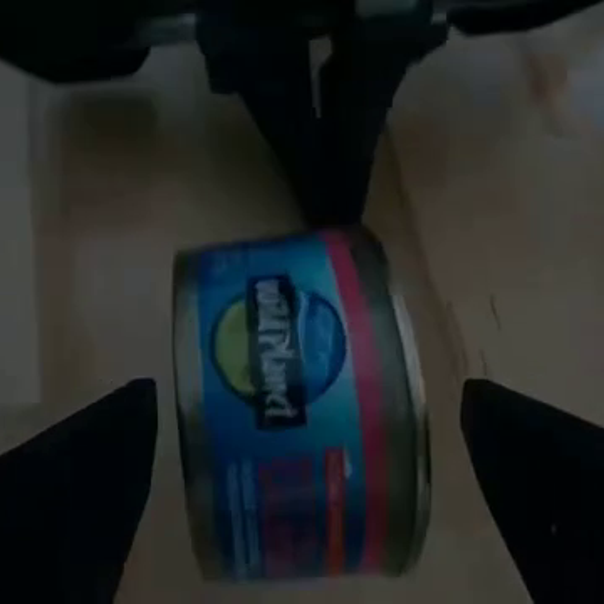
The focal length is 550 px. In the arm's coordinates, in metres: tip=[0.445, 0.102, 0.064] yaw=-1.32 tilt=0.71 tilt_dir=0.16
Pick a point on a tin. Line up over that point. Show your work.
Tin: pixel (292, 395)
Going straight down, the gripper lands at: (313, 397)
Offset right in the picture ≈ -0.005 m
Offset up in the picture ≈ -0.001 m
Picture right, in the arm's axes = (cos(yaw), sin(yaw)) = (cos(-1.32), sin(-1.32)) = (0.248, -0.969)
Picture up, in the arm's axes = (-sin(yaw), cos(yaw)) = (0.969, 0.248)
Move = offset right × picture right + offset up × picture up = -0.005 × (0.248, -0.969) + (-0.001) × (0.969, 0.248) = (-0.002, 0.005) m
Target = tip + move = (0.445, 0.102) + (-0.002, 0.005) = (0.443, 0.107) m
Length of the move = √((-0.002)² + 0.005²) = 0.005 m
Already lined up (within 0.02 m)? 0.005 < 0.02, so yes
